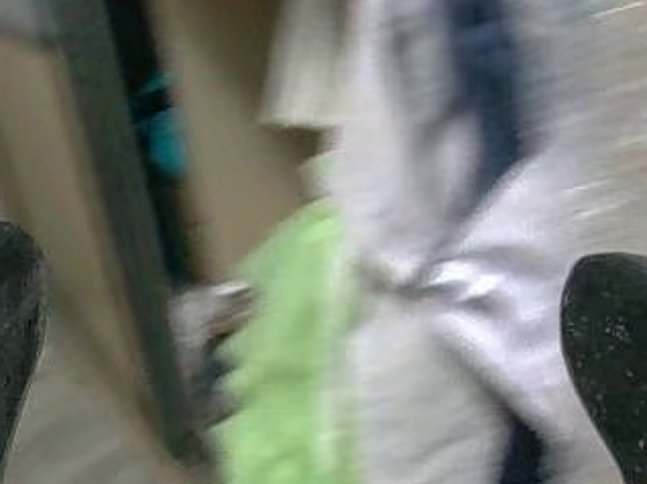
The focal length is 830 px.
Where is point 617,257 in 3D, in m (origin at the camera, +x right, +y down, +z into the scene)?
(0.033, 0.002, 0.097)

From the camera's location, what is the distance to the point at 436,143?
555mm

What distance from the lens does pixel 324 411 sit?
29.11 inches

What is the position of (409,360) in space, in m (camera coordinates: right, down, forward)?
(0.059, 0.084, 0.591)

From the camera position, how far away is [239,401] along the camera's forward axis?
0.840 meters

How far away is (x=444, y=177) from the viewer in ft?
1.829

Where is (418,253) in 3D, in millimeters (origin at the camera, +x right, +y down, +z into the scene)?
(63, 8, 569)

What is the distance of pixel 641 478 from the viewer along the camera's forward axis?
91 mm

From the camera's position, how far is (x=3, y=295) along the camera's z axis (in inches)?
3.28

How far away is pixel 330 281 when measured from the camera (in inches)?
27.75

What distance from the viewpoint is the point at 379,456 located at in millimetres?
618

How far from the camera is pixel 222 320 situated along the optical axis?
1114 mm
